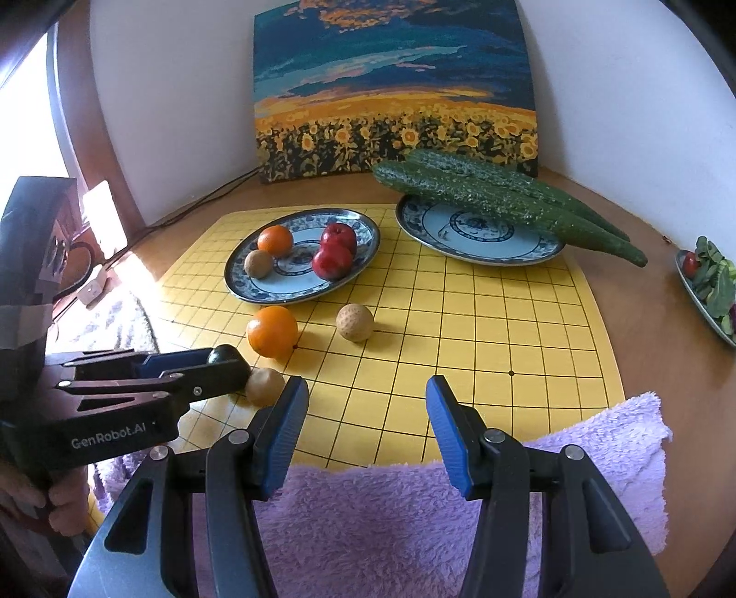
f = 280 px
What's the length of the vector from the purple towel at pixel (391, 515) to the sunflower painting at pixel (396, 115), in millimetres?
Approx. 488 mm
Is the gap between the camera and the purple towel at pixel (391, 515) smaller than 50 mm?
Nope
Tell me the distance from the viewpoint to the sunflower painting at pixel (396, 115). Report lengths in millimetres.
Approx. 377 mm
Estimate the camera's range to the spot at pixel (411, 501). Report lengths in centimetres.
Approx. 10 cm
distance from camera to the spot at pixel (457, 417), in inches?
Approx. 3 in
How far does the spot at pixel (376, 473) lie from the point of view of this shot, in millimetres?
Approx. 115 mm
